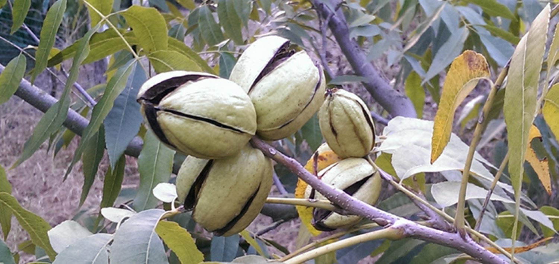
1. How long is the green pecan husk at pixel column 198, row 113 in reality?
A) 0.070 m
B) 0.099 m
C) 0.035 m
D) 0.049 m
D)
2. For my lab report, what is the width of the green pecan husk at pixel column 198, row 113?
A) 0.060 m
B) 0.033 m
B)
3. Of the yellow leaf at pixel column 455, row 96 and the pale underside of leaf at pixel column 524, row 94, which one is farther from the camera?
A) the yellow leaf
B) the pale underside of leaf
A)
